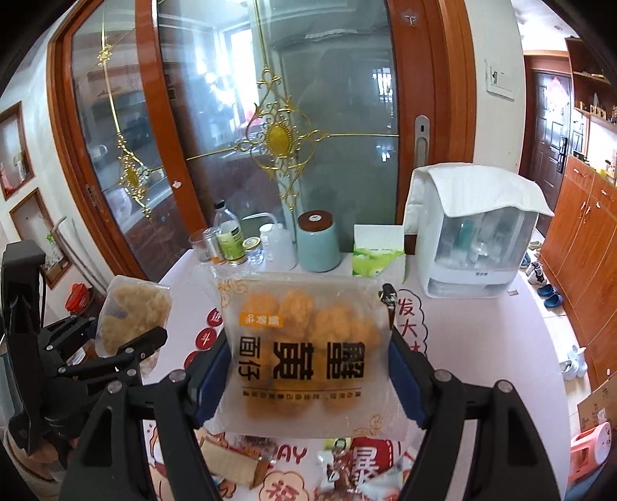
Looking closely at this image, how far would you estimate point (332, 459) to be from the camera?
9.72 inches

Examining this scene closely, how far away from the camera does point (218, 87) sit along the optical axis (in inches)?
17.31

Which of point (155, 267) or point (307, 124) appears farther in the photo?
point (155, 267)

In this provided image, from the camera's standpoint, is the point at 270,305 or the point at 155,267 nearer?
the point at 270,305

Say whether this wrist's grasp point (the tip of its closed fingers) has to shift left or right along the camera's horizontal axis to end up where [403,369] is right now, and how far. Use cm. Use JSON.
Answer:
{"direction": "right", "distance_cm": 3.7}

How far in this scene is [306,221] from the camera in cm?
56.2

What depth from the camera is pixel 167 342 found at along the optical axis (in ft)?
1.58

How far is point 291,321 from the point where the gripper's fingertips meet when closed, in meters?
0.03

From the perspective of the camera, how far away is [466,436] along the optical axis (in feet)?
0.82

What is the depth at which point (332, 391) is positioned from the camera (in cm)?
9.6

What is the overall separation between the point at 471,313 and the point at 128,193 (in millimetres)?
1221

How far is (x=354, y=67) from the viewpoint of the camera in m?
0.37

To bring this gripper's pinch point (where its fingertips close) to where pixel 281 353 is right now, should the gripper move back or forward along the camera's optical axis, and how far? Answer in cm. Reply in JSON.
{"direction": "back", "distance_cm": 3.2}

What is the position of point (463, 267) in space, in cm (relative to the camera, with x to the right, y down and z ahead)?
(31.1, 0.4, 40.4)

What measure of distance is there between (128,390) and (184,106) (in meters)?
0.70

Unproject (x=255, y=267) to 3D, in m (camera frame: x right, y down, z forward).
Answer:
(-0.154, 0.007, 0.662)

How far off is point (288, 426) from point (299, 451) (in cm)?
29.5

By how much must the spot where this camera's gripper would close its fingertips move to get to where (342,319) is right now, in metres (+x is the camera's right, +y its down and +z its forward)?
(0.014, -0.012, -0.026)

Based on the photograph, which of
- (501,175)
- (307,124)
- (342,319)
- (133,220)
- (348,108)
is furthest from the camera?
(133,220)

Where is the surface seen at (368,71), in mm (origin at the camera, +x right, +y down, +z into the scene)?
(128, -420, 370)

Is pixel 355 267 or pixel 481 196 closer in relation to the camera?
pixel 481 196

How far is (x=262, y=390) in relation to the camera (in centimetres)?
9.5

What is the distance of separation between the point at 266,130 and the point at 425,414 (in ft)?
1.98

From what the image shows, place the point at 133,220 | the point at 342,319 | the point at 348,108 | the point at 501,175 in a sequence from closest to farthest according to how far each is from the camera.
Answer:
1. the point at 342,319
2. the point at 501,175
3. the point at 348,108
4. the point at 133,220

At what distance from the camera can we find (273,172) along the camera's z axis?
579 mm

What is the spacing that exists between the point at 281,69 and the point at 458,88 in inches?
15.57

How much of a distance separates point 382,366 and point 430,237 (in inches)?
15.64
